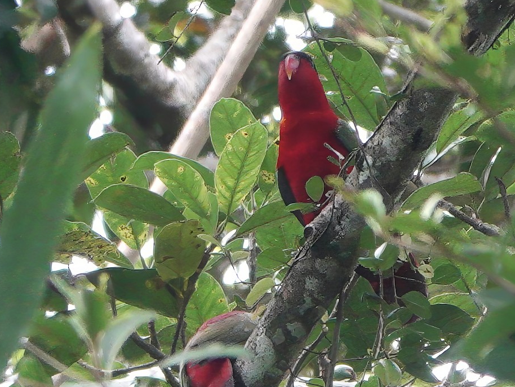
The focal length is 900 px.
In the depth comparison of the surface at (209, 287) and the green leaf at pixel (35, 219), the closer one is the green leaf at pixel (35, 219).
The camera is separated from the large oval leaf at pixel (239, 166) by 35.9 inches.
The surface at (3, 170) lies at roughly 31.3 inches from the camera.
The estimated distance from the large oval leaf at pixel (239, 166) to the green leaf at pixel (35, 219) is 16.1 inches.
